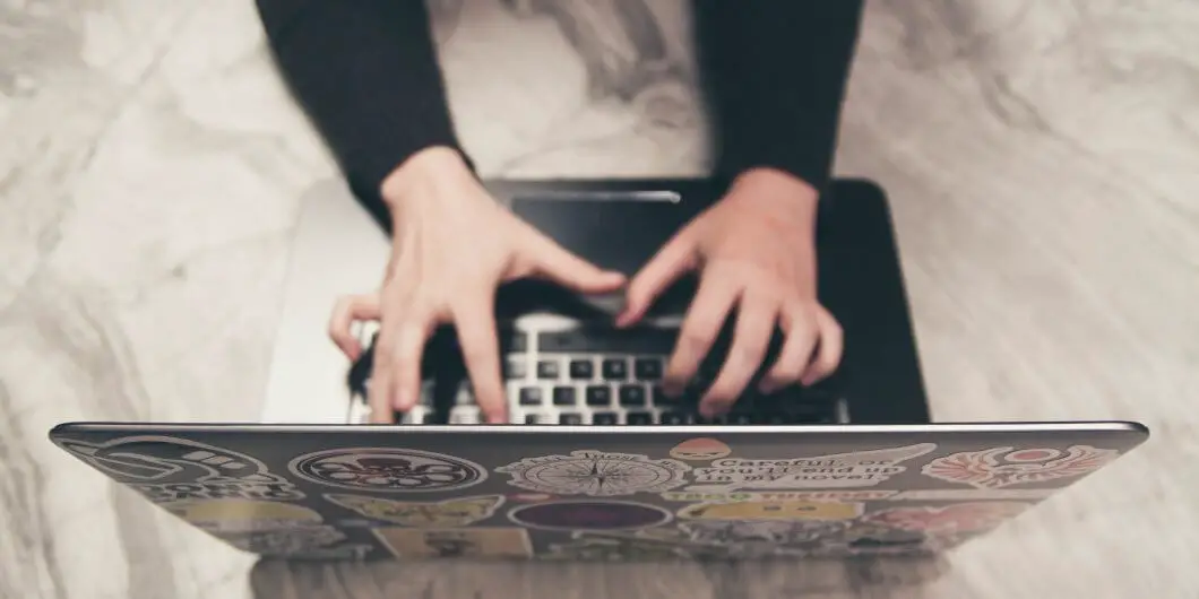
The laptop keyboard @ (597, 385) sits 74.2 centimetres from the camera.
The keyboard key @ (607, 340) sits 76.0 centimetres from the camera.
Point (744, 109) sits 84.7 centimetres from the camera.
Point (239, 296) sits 82.3 centimetres from the camera.
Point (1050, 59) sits 90.8 centimetres from the camera.
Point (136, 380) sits 79.7 centimetres from the camera.
